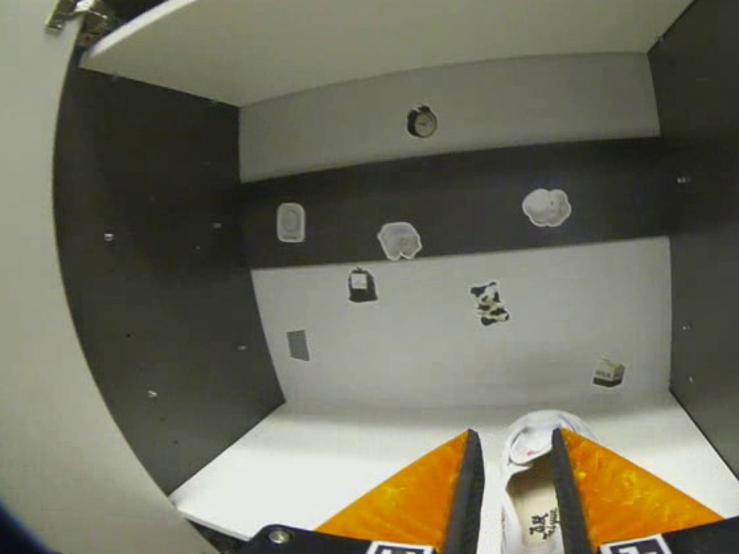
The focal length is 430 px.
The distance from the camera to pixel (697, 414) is 314 millimeters.
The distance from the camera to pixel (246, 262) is 548 millimeters.
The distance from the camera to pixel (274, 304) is 554 millimeters.
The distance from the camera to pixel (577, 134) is 382 millimeters.
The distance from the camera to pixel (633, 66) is 338 millimeters.
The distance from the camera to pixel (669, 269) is 377 millimeters.
